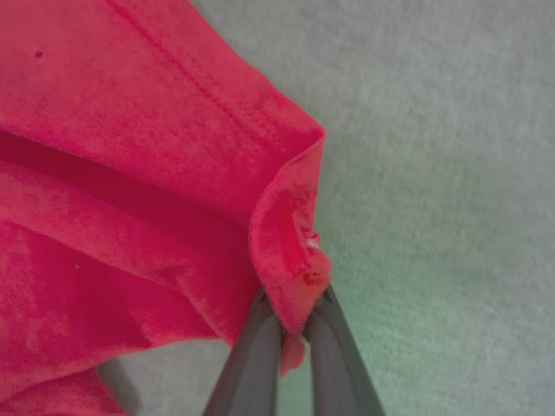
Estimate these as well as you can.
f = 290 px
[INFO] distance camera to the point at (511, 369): 12 centimetres
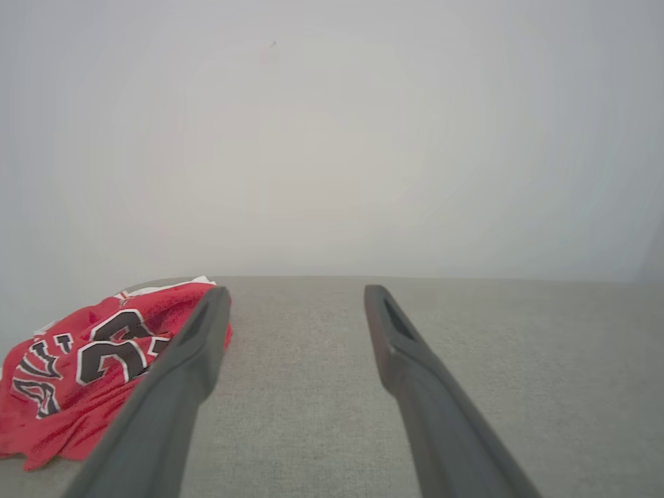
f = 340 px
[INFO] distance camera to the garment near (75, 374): 23 centimetres
